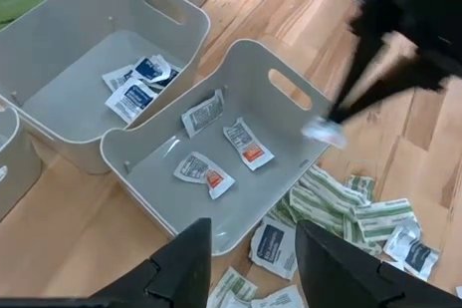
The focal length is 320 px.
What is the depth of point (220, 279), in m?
0.304
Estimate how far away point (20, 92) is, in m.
0.328
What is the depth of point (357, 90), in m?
0.223
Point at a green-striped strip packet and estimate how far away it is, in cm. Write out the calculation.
Position in the image: (378, 217)
Opposite edges: (381, 202), (389, 235)
Size in the image = √((389 - 381)² + (235 - 202)²) = 34 px
Real size ≈ 3.7 cm
Distance from the camera = focal length × real size / size in the image = 320 × 3.7 / 34 = 34.8 cm
